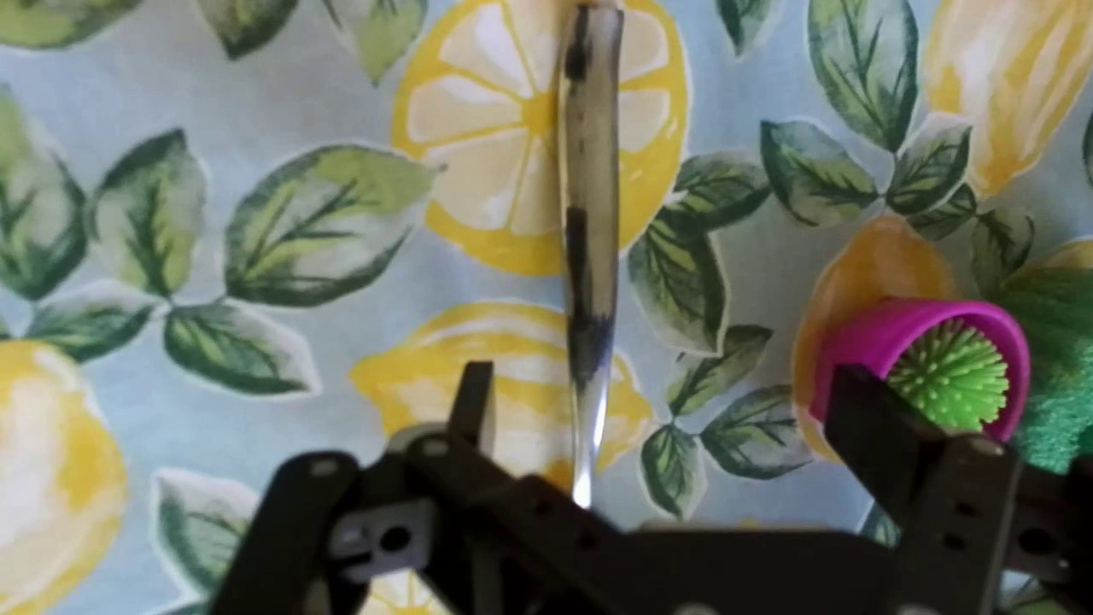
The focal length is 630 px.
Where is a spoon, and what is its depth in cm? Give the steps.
Location: (588, 238)
Edge pixels: (564, 253), (618, 254)
Apparent size = √((618 - 564)² + (254 - 253)²) = 54 px
Actual size ≈ 1.5 cm
Distance from the camera = focal length × actual size / apparent size = 630 × 1.5 / 54 = 17.5 cm
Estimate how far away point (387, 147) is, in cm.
14.9
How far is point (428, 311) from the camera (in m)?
0.163
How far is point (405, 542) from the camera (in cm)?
11.5
